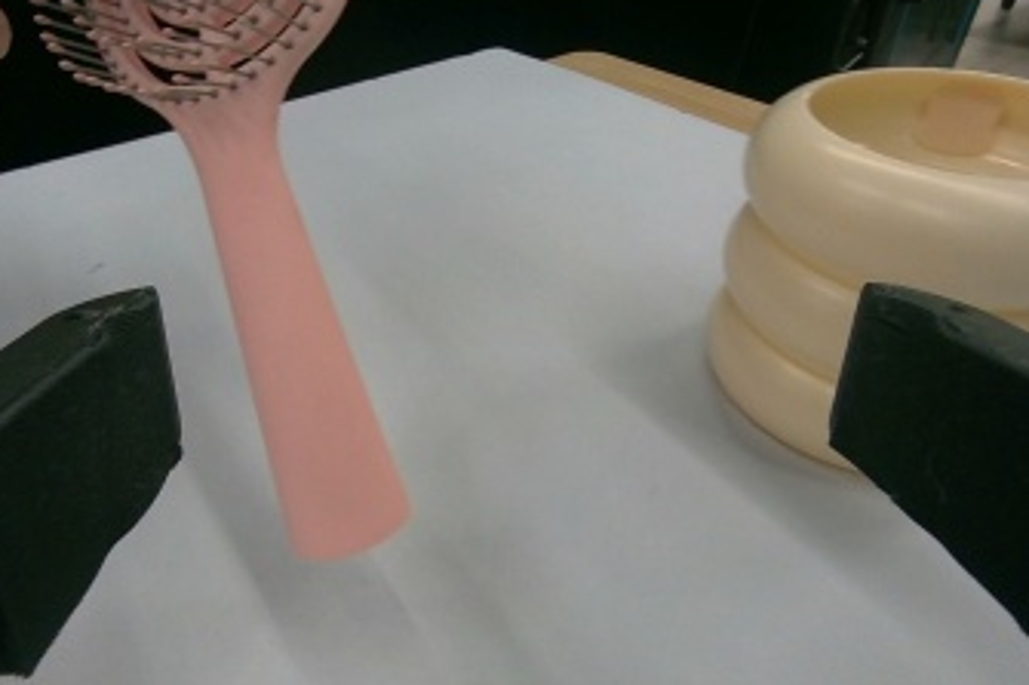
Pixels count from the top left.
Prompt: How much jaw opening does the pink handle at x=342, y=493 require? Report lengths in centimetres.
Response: Approximately 2.3cm

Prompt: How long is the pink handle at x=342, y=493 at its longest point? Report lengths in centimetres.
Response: Approximately 9.9cm

